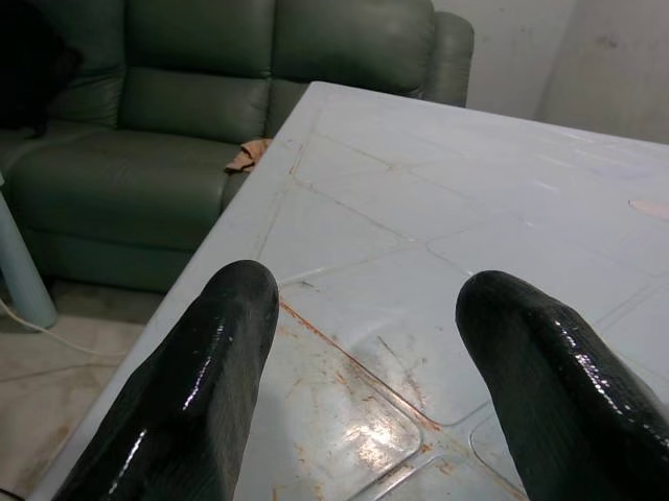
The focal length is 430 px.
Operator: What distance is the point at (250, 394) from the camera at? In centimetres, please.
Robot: approx. 8.4 cm
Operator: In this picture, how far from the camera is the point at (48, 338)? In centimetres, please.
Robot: approx. 101.7 cm
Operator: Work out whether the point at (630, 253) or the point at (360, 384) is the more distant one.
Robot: the point at (630, 253)
